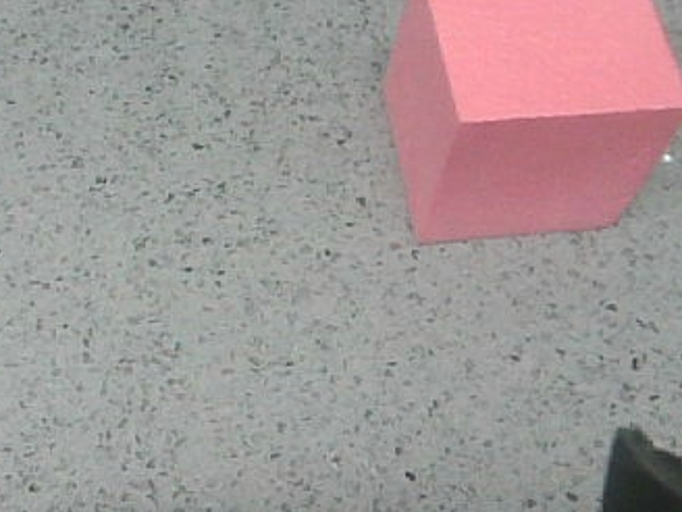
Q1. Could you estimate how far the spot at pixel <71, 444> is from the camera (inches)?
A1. About 10.2 in.

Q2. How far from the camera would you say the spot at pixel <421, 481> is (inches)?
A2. Looks like 10.5 in.

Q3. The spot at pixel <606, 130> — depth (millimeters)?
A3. Depth: 267 mm.

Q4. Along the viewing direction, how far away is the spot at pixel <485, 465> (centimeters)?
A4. Looks like 27.1 cm.

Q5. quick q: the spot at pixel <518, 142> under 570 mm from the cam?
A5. Yep.

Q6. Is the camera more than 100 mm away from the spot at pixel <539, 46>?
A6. Yep.

